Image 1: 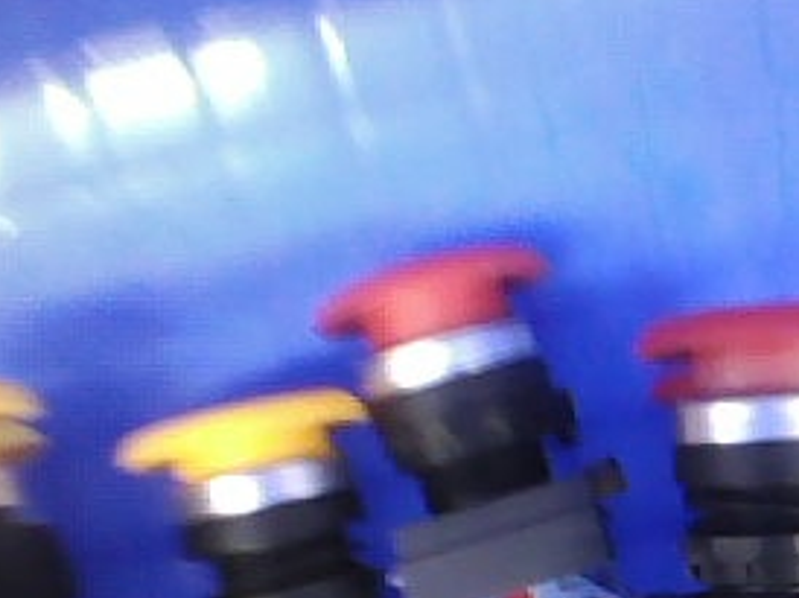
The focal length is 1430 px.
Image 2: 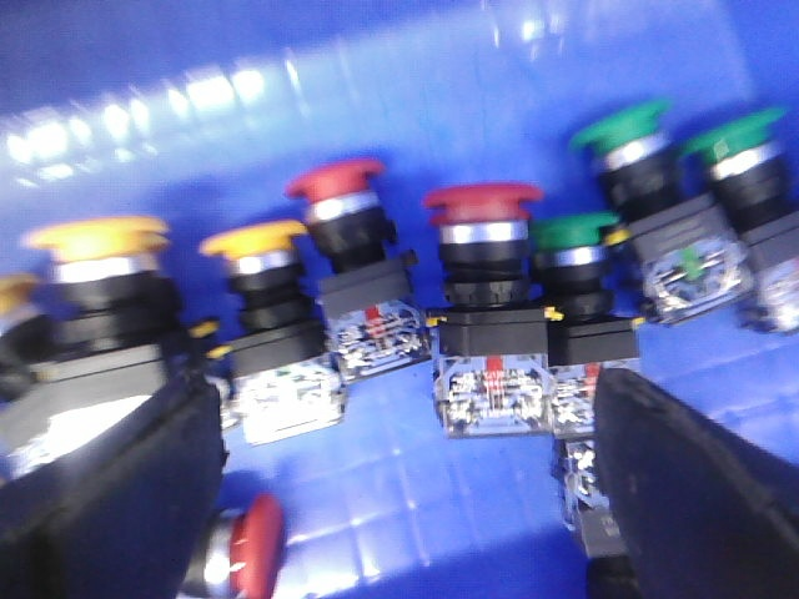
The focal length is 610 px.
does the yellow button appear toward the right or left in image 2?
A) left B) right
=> A)
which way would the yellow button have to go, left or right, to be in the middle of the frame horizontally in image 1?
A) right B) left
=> A)
